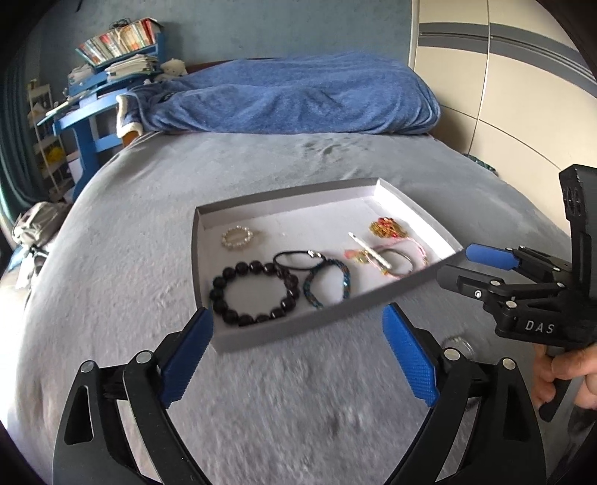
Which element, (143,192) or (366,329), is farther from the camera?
(143,192)

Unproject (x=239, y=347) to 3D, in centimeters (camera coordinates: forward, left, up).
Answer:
(16.7, 4.7, -8.0)

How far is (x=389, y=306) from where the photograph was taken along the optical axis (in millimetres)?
105

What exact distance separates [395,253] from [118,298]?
0.33 m

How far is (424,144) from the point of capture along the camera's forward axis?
2.464 feet

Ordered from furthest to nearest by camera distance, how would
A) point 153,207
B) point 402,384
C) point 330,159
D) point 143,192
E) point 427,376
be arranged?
point 330,159 > point 143,192 > point 153,207 > point 402,384 > point 427,376

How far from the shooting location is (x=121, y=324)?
172 mm

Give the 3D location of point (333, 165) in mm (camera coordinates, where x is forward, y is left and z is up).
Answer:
(475, -77, 176)

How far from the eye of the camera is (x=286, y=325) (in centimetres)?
16.7

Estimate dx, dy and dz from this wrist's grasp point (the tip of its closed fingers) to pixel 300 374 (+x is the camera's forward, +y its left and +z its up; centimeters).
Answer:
(3.0, -0.2, -6.5)

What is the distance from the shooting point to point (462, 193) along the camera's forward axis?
17.17 inches

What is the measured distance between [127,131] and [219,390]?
906 millimetres

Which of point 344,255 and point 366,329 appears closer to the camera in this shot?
point 366,329

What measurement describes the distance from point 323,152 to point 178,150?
1.382ft

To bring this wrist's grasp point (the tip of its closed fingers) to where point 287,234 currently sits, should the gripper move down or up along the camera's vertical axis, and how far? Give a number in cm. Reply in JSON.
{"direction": "up", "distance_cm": 5.0}

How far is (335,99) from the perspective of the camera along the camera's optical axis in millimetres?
781

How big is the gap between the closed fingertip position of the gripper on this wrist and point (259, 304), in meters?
0.09

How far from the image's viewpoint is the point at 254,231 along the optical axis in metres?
0.29

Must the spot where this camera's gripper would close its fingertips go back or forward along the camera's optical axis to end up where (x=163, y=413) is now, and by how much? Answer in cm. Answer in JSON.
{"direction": "back", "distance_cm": 8.8}

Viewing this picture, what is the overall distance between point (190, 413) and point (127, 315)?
124 mm

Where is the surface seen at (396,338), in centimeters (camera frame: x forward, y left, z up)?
(9.2, -4.5, -4.2)

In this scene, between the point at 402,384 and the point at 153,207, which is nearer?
the point at 402,384

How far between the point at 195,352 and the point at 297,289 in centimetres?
13.8

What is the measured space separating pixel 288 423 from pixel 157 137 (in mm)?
882

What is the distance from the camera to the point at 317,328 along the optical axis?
0.19 meters

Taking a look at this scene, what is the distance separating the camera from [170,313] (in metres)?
0.19

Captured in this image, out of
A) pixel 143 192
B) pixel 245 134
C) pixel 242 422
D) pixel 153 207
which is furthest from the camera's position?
pixel 245 134
